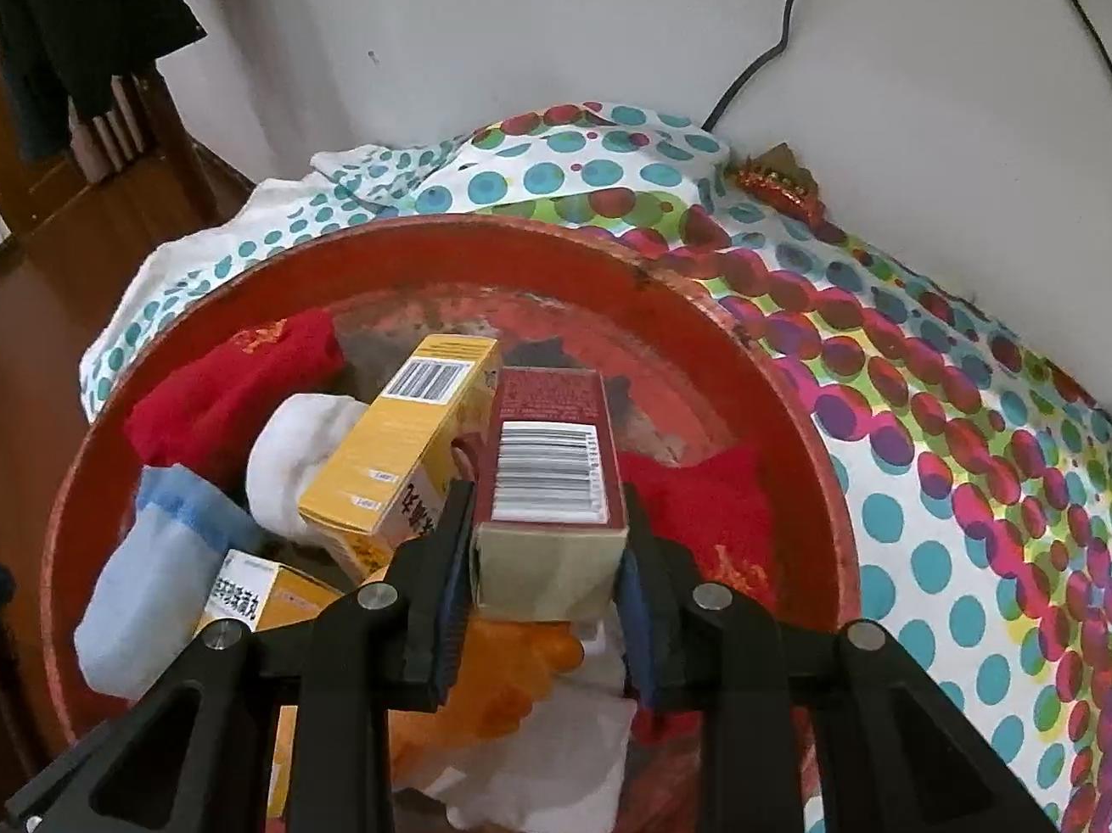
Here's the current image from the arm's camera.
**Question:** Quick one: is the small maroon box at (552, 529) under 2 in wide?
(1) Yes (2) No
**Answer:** 1

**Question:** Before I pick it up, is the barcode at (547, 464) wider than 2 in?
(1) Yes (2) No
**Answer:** 2

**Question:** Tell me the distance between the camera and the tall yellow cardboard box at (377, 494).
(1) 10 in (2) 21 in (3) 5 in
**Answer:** 3

